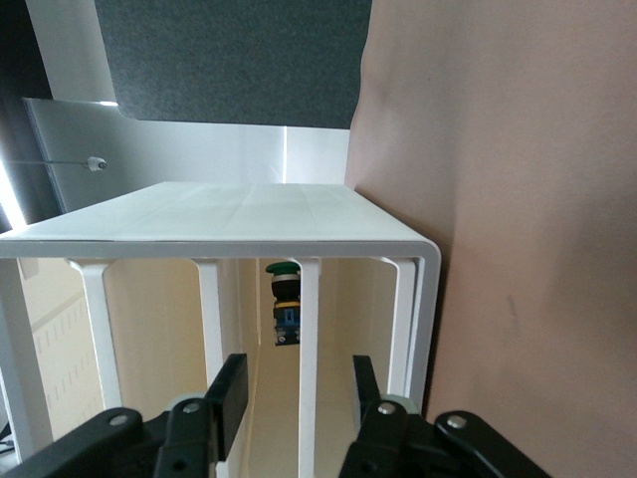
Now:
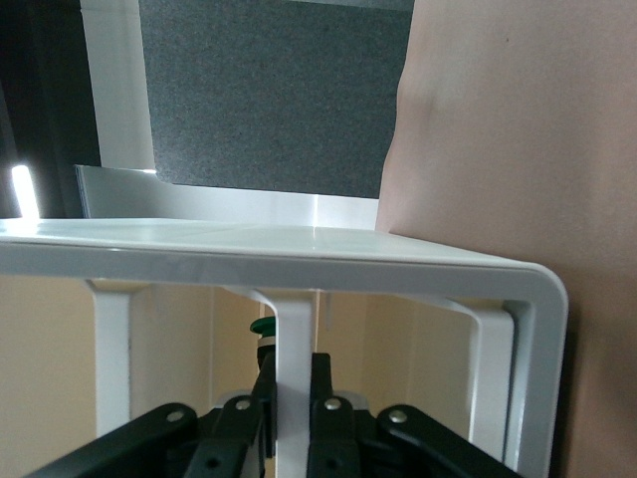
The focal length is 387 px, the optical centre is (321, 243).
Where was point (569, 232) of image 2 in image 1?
[447, 218]
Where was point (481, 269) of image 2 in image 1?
[397, 242]
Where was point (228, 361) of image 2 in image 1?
[246, 293]
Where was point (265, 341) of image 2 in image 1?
[277, 278]
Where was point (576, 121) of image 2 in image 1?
[453, 157]
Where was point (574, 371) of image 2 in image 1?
[445, 290]
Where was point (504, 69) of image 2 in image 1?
[426, 100]
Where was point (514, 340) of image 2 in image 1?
[416, 275]
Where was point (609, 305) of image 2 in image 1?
[457, 258]
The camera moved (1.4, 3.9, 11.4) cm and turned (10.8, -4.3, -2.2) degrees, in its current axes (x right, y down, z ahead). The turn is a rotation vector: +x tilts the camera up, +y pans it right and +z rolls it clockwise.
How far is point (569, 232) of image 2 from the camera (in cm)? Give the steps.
In image 1: (447, 218)
Lens distortion: small
Corrected for the turn = (447, 218) rotated by (-10.8, 4.3, 2.2) degrees = (481, 297)
Disparity in x = 481 - 569 = -88 px
Pixels from centre = 481 - 321 = 160 px
Depth = (focal length × move right - pixels from centre × move ahead) / disparity = (387 × 1.4 - 160 × 11.4) / (-88) = (541.8 - 1824) / (-88) = -1282.2 / (-88) = 14.6 cm
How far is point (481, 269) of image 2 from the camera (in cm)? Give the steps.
In image 1: (397, 242)
Lens distortion: small
Corrected for the turn = (397, 242) rotated by (-10.8, 4.3, 2.2) degrees = (428, 320)
Disparity in x = 428 - 481 = -53 px
Pixels from centre = 428 - 321 = 107 px
Depth = (focal length × move right - pixels from centre × move ahead) / disparity = (387 × 1.4 - 107 × 11.4) / (-53) = (541.8 - 1219.8) / (-53) = -678 / (-53) = 12.8 cm
